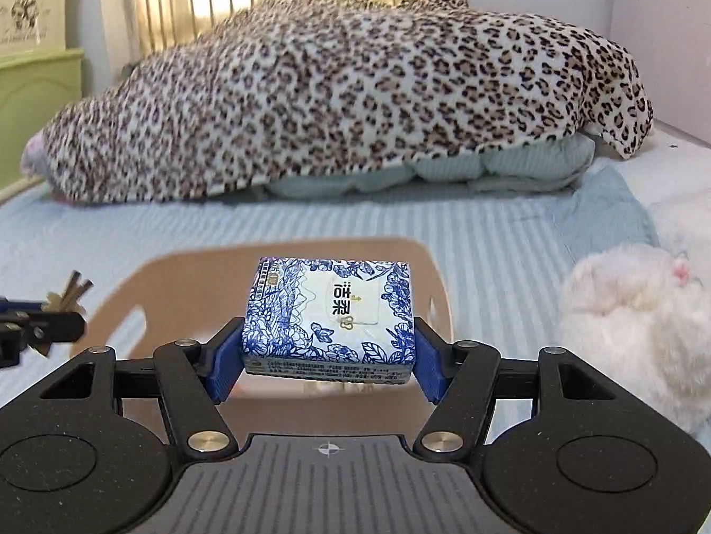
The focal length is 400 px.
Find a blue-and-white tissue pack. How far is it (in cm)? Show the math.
Pixel: (331, 320)
Endpoints: (245, 317), (413, 323)
Size in pixels = √((413 - 245)² + (323 - 317)²) = 168 px
True size ≈ 5.1 cm
Distance = focal length × true size / size in pixels = 400 × 5.1 / 168 = 12.1 cm
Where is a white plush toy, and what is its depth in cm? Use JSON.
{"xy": [635, 313], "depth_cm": 25.1}
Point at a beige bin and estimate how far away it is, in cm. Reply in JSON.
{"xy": [187, 294], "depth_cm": 42.4}
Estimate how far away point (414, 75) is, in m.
0.645
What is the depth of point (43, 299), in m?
0.515
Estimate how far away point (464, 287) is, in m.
0.473
